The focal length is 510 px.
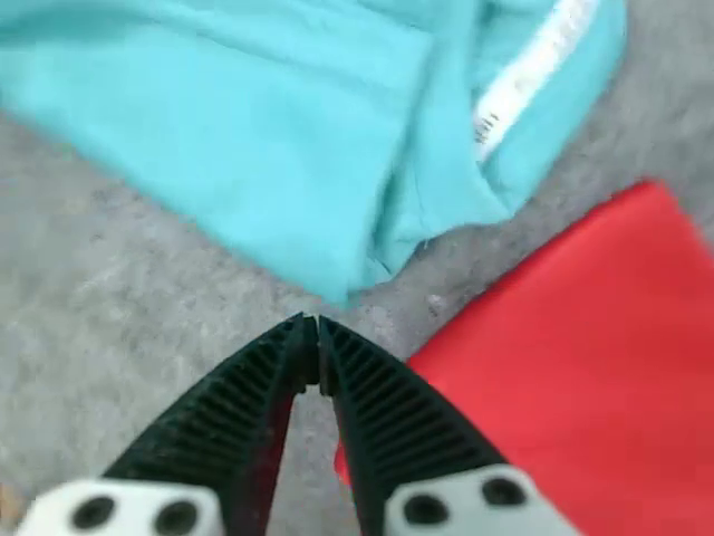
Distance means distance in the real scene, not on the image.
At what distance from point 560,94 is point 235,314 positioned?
128 millimetres

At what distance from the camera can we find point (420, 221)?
15.4cm

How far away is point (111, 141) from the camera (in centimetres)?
15.4

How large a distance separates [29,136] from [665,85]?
19.7cm

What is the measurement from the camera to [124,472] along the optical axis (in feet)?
0.264

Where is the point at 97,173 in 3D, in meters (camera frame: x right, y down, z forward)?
(-0.081, -0.028, 0.164)

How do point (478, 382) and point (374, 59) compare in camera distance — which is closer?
point (374, 59)

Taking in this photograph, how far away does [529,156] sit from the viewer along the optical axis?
0.147 meters

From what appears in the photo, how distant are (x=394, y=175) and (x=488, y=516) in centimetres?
10.2

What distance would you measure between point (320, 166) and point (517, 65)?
0.202 feet

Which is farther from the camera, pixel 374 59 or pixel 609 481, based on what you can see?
pixel 609 481

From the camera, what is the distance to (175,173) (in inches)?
6.14

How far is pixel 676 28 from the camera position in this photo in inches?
5.81

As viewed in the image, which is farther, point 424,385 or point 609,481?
point 609,481

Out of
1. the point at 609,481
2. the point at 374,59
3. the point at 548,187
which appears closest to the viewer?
the point at 374,59

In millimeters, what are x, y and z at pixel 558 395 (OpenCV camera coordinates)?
(72, 46, 176)

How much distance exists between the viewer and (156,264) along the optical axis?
0.177 metres

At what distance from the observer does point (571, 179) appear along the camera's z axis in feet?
0.543

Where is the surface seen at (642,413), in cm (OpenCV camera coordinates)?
(10.4, 5.4, 18.1)

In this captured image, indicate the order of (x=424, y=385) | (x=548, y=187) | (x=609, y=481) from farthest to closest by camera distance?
1. (x=609, y=481)
2. (x=548, y=187)
3. (x=424, y=385)

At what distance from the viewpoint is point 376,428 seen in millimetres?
94

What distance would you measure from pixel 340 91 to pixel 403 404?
92 mm

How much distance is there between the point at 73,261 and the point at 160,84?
7.1 centimetres
